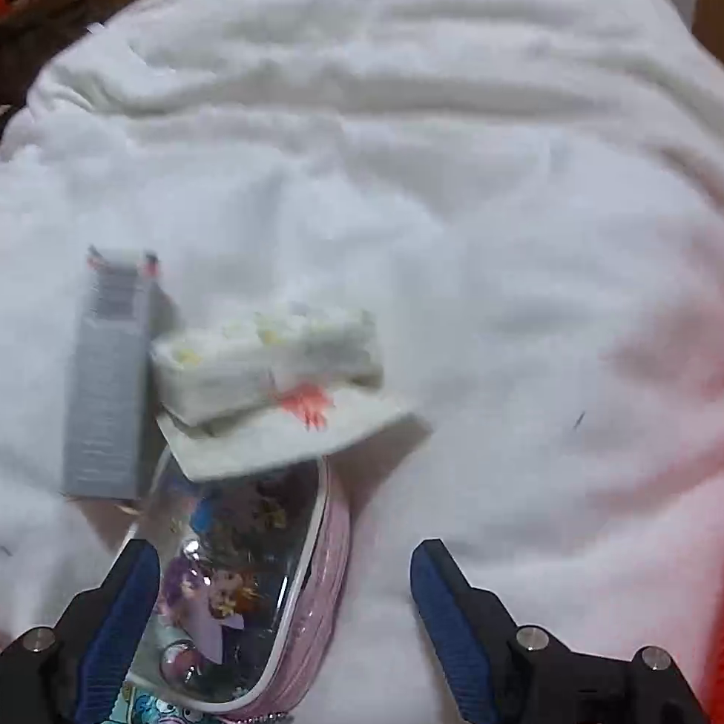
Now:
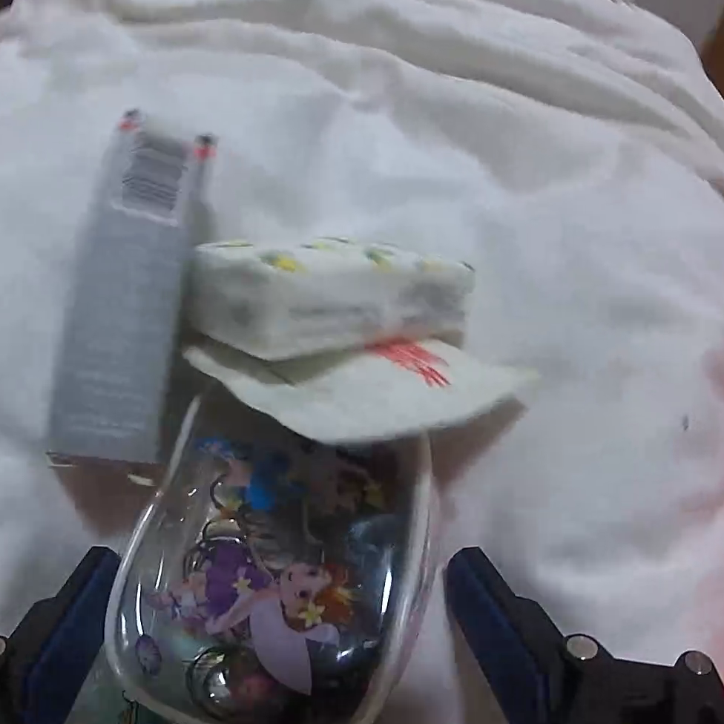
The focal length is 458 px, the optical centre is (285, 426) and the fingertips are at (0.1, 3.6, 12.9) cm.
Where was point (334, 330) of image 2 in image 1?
[234, 396]
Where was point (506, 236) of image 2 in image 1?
[424, 270]
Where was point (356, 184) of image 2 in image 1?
[306, 247]
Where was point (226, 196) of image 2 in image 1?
[190, 288]
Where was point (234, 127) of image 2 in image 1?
[202, 219]
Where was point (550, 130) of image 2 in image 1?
[480, 151]
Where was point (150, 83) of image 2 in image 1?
[140, 185]
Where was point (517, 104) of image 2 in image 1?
[452, 132]
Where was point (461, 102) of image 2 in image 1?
[396, 148]
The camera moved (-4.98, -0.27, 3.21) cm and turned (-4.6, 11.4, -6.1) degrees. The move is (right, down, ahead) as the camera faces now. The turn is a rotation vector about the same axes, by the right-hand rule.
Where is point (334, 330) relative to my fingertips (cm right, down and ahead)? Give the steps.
Match in image 1: (234, 396)
Lens distortion: small
With the camera's turn undone = (234, 396) rotated by (4.6, -11.4, 6.1) degrees = (143, 346)
Disparity in x = 143 - 334 = -191 px
Pixels from centre = 143 - 285 = -142 px
Depth = (focal length * move right - pixels from centre * move ahead) / disparity = (458 * (-4.98) - (-142) * 3.21) / (-191) = (-2280.84 - (-455.82)) / (-191) = -1825.02 / (-191) = 9.6 cm
Right of the camera = (x - centre x) * depth / focal length = (334 - 285) * 9.6 / 458 = 1.0 cm
Down from the camera = (y - centre y) * depth / focal length = (330 - 426) * 9.6 / 458 = -2.0 cm
Offset = (right, down, depth) - fingertips = (1.0, -2.0, 9.6) - (0.1, 3.6, 12.9) = (0.9, -5.6, -3.3) cm
Between the fingers? no
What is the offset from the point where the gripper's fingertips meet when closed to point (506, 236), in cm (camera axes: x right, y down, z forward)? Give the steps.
Match in image 1: (424, 270)
Lens distortion: too large to triangulate
Depth: about 13.6 cm
Right of the camera: about 7.7 cm
Down from the camera: about -6.6 cm
Offset = (right, down, depth) - fingertips = (7.7, -6.6, 13.6) - (0.1, 3.6, 12.9) = (7.6, -10.2, 0.7) cm
Between the fingers? no
